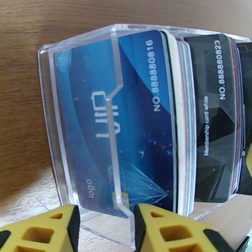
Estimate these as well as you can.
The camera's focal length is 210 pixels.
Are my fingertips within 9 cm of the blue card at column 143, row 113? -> yes
